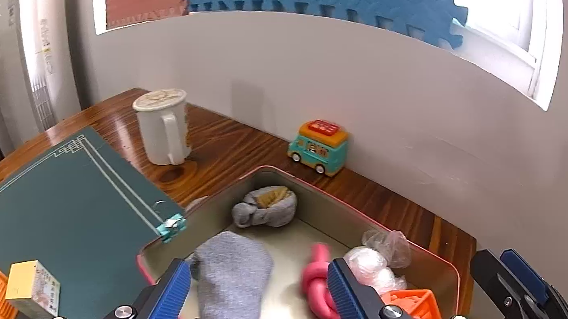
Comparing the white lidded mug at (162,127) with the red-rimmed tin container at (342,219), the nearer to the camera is the red-rimmed tin container.
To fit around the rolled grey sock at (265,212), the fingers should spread 4.2 centimetres.
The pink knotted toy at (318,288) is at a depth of 19.9 centimetres.
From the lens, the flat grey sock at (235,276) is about 17.0 centimetres away.
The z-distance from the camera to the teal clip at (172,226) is 20.0 centimetres.
